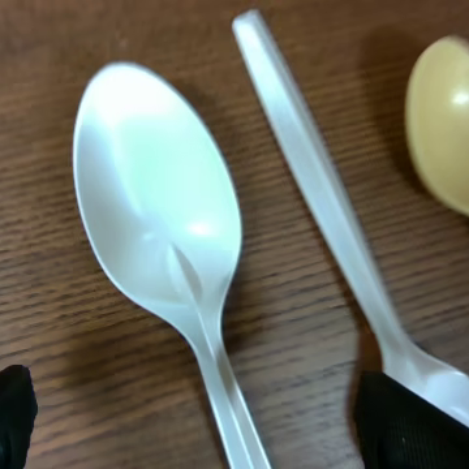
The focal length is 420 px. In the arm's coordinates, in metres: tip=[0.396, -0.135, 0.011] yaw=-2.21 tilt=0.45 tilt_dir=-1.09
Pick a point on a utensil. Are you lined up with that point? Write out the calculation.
Utensil: at (430, 378)
Spot straight below the gripper: (178, 358)
Offset right in the picture ≈ 0.070 m
Offset up in the picture ≈ -0.008 m
Picture right, in the arm's axes = (cos(yaw), sin(yaw)) = (cos(-2.21), sin(-2.21)) = (-0.597, -0.803)
Picture up, in the arm's axes = (-sin(yaw), cos(yaw)) = (0.803, -0.597)
Move = offset right × picture right + offset up × picture up = 0.070 × (-0.597, -0.803) + (-0.008) × (0.803, -0.597) = (-0.048, -0.051) m
Goal = tip + move = (0.396, -0.135) + (-0.048, -0.051) = (0.348, -0.186) m
Length of the move = √((-0.048)² + (-0.051)²) = 0.070 m
Lined up (within 0.02 m)? 0.070 ≥ 0.02, so no
